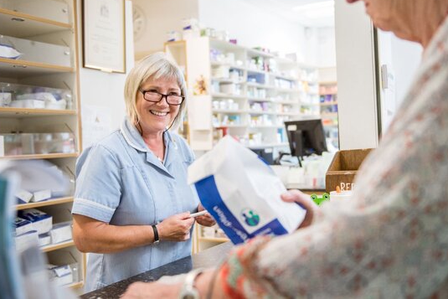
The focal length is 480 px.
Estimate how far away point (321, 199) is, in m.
2.058
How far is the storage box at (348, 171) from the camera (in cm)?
253.4
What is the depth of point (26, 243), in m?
3.473
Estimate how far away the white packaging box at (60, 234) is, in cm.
389.8
